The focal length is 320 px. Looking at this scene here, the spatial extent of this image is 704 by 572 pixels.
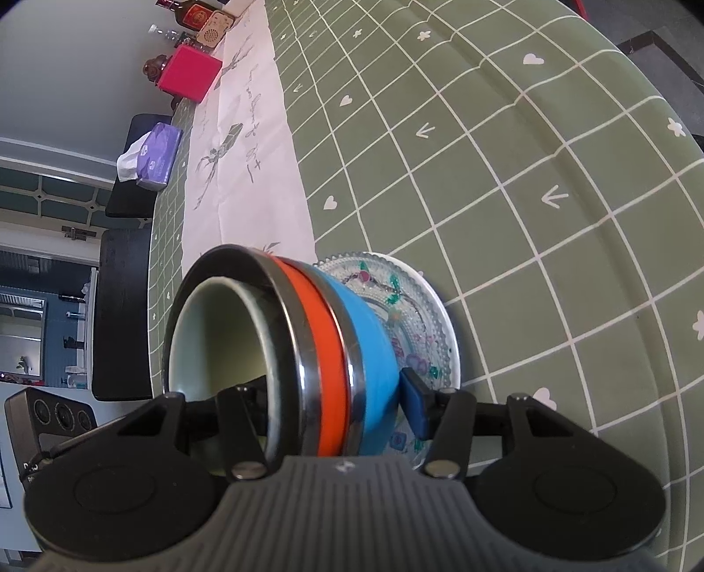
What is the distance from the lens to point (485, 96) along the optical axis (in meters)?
0.178

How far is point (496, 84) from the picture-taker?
17.2 cm

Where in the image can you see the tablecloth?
(528, 175)

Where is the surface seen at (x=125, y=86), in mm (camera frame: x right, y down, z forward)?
(-780, -742, 785)

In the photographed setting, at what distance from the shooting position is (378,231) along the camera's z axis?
230mm

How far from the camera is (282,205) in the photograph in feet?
1.032

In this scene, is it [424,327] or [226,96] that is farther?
[226,96]

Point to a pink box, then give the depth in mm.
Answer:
(189,74), 568 mm

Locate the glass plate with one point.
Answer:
(422,317)

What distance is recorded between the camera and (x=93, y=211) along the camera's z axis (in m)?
1.449

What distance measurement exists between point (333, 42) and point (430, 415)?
39.8 centimetres

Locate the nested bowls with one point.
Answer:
(317, 352)

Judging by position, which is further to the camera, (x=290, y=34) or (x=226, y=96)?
(x=226, y=96)

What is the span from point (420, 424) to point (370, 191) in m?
0.183

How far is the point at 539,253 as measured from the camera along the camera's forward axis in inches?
5.99

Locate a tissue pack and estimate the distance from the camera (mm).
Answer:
(152, 157), 632 mm

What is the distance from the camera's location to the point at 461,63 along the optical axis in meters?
0.191

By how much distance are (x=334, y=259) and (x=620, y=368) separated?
0.601 ft

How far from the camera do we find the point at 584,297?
133mm

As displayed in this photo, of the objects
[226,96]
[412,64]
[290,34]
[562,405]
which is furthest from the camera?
[226,96]

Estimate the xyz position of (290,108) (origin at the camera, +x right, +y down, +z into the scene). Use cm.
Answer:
(-6.5, -21.9, 33.7)

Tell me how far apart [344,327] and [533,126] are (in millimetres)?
165
